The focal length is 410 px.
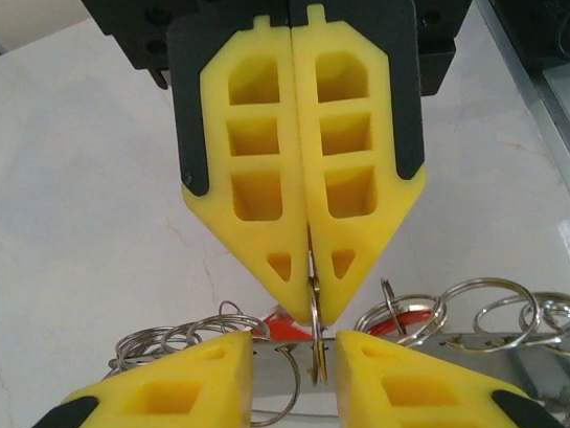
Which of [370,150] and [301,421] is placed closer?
[370,150]

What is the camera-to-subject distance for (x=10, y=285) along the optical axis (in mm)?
356

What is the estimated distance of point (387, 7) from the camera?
8.4cm

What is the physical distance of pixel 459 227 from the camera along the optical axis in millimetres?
237

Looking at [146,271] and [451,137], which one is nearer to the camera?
[451,137]

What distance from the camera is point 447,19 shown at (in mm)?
116

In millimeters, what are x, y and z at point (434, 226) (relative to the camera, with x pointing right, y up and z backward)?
(89, -7, -243)

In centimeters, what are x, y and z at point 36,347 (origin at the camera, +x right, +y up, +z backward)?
(-18.6, -10.0, -30.8)

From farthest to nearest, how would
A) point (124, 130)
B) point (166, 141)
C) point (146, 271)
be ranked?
point (124, 130) → point (166, 141) → point (146, 271)

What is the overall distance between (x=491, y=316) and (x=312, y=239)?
0.163 meters

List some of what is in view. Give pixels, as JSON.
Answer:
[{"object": "perforated metal strip", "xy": [548, 346]}, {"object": "keyring", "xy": [315, 362]}]

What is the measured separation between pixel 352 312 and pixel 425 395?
0.541 feet

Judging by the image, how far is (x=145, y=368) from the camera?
0.074 m

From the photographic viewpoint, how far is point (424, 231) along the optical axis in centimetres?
24.4

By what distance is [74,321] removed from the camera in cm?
30.8

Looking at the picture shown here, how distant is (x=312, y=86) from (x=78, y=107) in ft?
1.549

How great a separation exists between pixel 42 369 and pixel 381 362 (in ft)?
0.995

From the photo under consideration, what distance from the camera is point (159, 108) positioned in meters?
0.412
